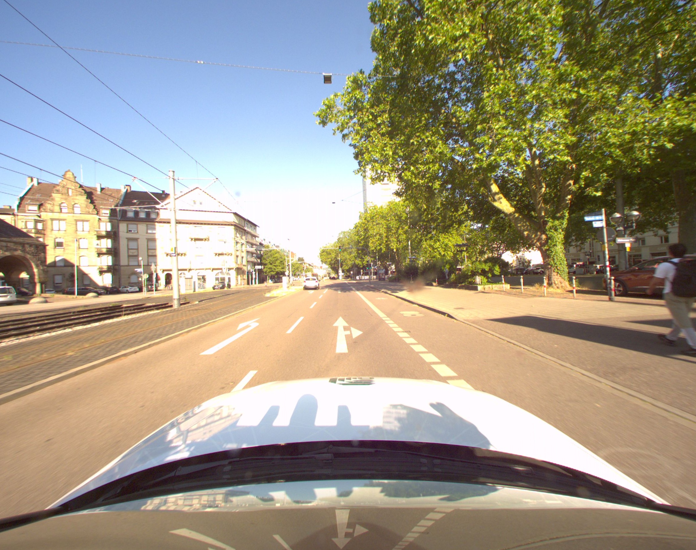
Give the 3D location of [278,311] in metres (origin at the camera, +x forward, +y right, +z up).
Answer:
(13.09, -3.26, -1.68)

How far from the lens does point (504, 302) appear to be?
491 inches

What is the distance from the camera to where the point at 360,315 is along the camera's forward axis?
11.2 meters

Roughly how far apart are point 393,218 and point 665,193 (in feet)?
113

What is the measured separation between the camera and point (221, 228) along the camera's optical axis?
6816 centimetres

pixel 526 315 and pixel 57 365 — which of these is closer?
pixel 57 365

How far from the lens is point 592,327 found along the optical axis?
6609 mm

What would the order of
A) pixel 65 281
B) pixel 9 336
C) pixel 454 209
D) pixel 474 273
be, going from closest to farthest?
pixel 9 336, pixel 474 273, pixel 454 209, pixel 65 281

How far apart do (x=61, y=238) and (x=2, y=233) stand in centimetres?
3019

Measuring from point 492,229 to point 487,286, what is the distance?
311 inches

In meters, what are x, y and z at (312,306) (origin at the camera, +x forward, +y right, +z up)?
(14.90, -1.91, -1.67)

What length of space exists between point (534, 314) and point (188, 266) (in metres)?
70.2

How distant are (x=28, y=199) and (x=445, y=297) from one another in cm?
8051

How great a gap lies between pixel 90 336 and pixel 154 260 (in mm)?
65074

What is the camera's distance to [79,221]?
2212 inches

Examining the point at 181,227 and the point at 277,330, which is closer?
the point at 277,330

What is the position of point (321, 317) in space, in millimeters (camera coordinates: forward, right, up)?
(10911, -1039, -1633)

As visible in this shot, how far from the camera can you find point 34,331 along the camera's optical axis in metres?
10.6

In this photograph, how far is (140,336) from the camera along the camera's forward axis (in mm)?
7565

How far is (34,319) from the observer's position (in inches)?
530

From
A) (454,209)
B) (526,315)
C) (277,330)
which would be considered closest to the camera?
(277,330)

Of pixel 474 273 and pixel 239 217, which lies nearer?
pixel 474 273

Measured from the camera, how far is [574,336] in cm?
606
